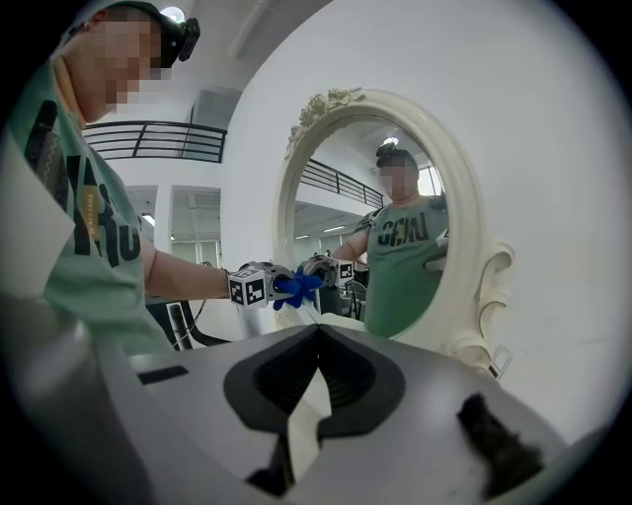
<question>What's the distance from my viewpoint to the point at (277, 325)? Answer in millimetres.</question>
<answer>548mm from the camera.</answer>
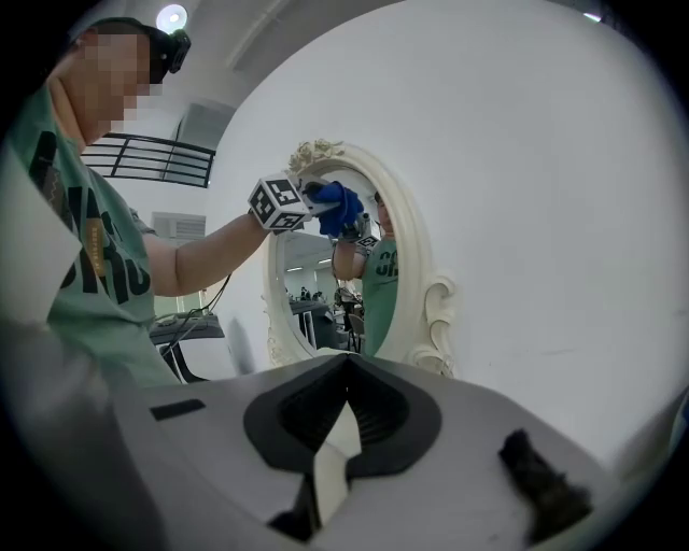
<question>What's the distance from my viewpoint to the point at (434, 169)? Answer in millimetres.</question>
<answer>239mm from the camera.</answer>
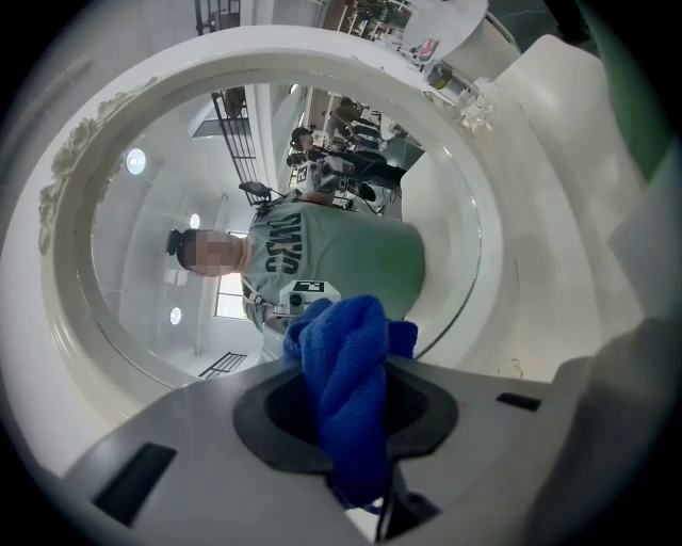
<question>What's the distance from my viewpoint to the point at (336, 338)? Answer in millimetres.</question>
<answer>81mm from the camera.</answer>
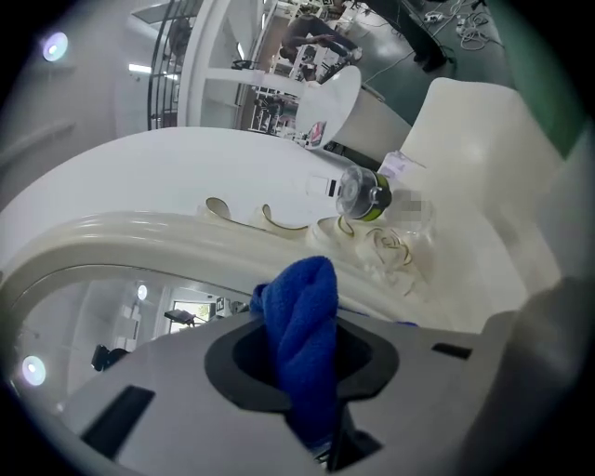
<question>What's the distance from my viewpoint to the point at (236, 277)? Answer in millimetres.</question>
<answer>103mm from the camera.</answer>
